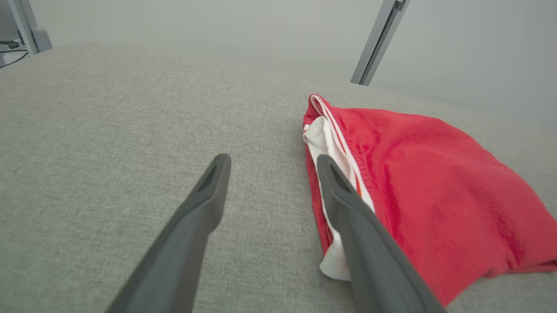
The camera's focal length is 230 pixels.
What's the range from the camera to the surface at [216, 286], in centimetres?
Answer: 13.5 centimetres
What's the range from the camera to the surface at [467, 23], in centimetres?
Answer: 59.3 centimetres
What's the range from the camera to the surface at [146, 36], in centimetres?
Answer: 65.4 centimetres
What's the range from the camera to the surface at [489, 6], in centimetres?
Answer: 56.3 centimetres
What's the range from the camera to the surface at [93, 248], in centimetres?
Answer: 13.7 centimetres
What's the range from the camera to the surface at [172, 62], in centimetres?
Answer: 34.4 centimetres
